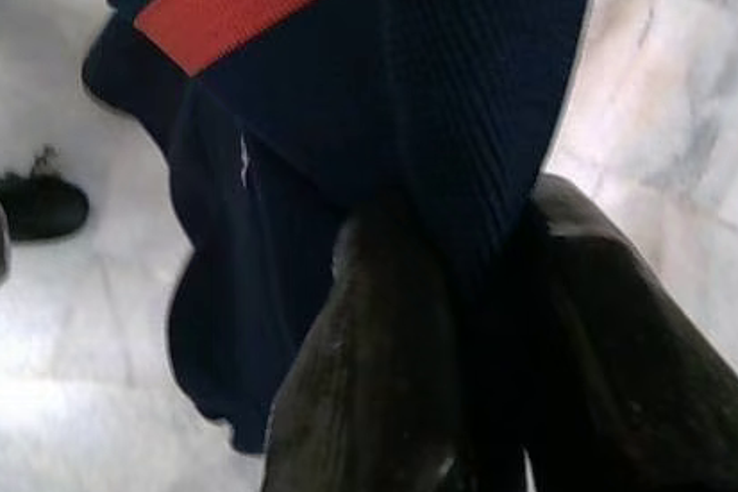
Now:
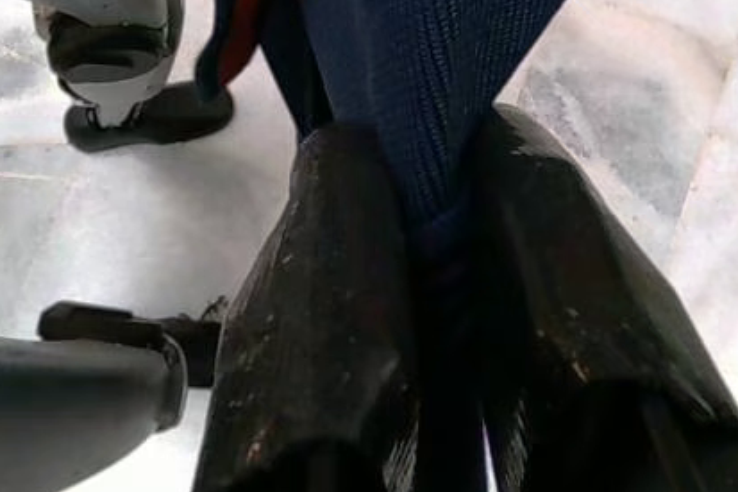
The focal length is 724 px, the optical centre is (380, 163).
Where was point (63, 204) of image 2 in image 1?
out of view
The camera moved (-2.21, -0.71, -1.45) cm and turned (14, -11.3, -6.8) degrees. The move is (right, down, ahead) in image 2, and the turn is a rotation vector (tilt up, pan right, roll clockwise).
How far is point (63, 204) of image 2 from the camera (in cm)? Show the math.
Same point in image 1: out of view, so can't triangulate
Depth ≈ 77.6 cm
